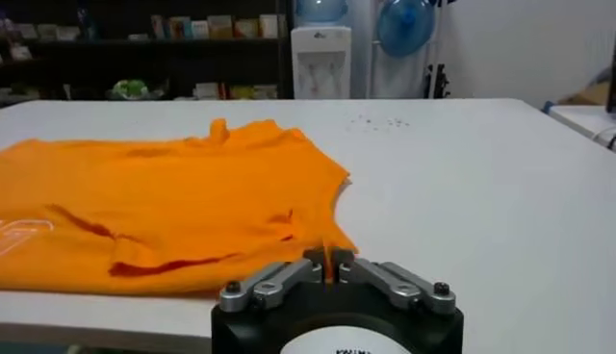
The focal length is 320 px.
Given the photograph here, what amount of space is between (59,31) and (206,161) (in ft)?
7.320

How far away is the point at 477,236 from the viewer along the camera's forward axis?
29.8 centimetres

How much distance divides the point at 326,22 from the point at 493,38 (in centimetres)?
97.4

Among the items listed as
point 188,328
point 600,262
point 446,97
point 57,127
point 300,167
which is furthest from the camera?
point 446,97

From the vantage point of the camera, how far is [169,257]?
275 mm

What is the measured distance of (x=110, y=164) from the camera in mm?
452

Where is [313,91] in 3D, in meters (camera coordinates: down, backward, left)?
(-0.463, -1.689, -0.009)

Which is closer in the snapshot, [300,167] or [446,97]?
[300,167]

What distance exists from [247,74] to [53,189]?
1.763 meters

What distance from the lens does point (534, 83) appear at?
6.109 feet

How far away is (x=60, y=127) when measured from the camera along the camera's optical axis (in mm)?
615

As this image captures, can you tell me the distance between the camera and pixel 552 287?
241mm

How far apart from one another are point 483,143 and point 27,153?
0.706 metres

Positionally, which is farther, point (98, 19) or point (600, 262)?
point (98, 19)

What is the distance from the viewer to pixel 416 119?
23.21 inches

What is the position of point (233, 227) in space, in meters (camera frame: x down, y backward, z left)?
(0.048, -0.310, 0.077)

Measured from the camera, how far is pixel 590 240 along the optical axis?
28.6 centimetres

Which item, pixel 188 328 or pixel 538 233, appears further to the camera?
pixel 538 233

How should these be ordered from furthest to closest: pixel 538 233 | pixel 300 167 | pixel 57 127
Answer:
pixel 57 127 → pixel 300 167 → pixel 538 233

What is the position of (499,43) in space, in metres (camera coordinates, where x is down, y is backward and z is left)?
(-0.769, -1.785, -1.071)

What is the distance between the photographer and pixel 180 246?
0.288 metres

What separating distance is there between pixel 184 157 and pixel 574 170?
0.528 m

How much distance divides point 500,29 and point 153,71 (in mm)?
2134
